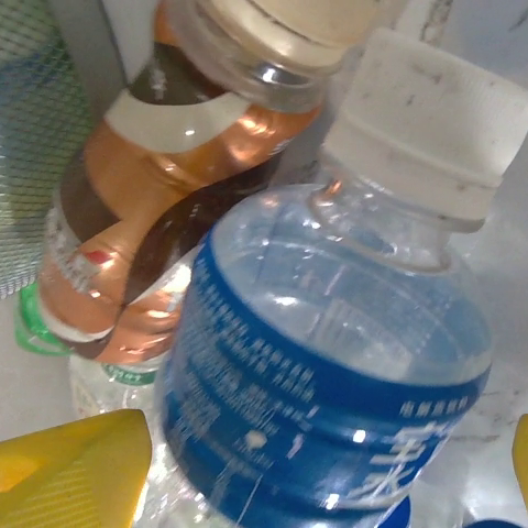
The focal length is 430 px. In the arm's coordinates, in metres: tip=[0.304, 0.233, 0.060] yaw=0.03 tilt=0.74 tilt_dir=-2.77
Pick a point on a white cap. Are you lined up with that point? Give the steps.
White cap: at (431, 123)
Where the gripper would land if lowered straight down: (332, 434)
Error right in the image ≈ 0.003 m
Error up in the image ≈ 0.063 m
Image right, in the arm's axes = (cos(yaw), sin(yaw)) = (cos(0.03), sin(0.03)) = (1.000, 0.030)
Image up, in the arm's axes = (-sin(yaw), cos(yaw)) = (-0.030, 1.000)
Move = error right · image right + error up · image up = 0.003 · (1.000, 0.030) + 0.063 · (-0.030, 1.000) = (0.001, 0.063) m
New position = tip + move = (0.304, 0.233) + (0.001, 0.063) = (0.305, 0.296) m
Length of the move = √(0.001² + 0.063²) = 0.063 m
Lined up (within 0.02 m)? 0.063 ≥ 0.02, so no
